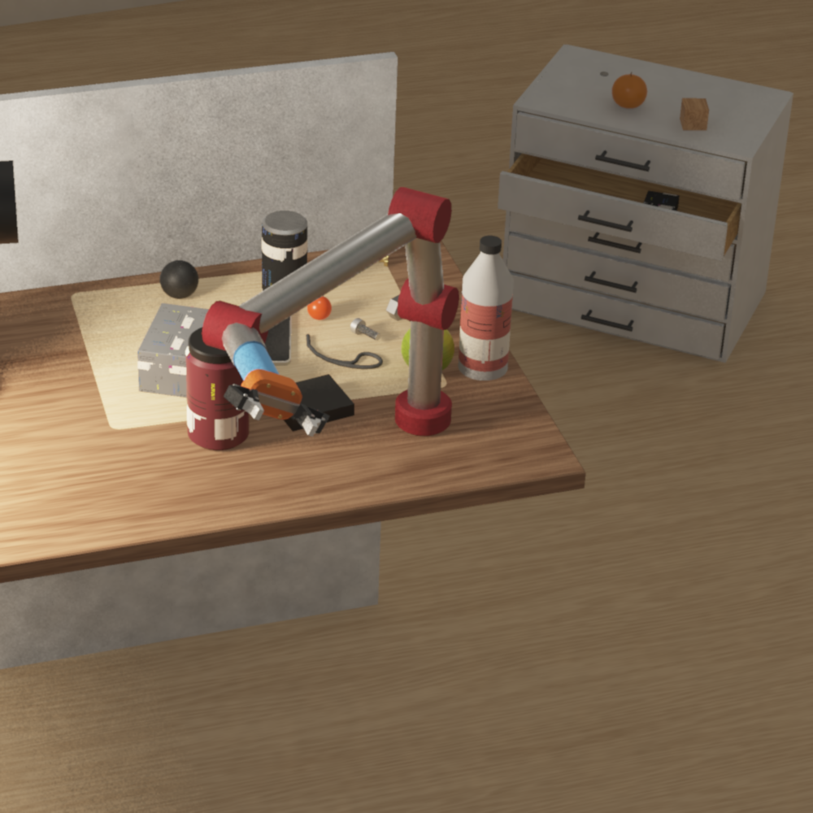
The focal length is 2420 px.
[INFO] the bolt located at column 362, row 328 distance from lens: 3.4 metres
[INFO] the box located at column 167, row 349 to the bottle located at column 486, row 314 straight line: 0.4 metres
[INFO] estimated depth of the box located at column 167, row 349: 3.3 metres
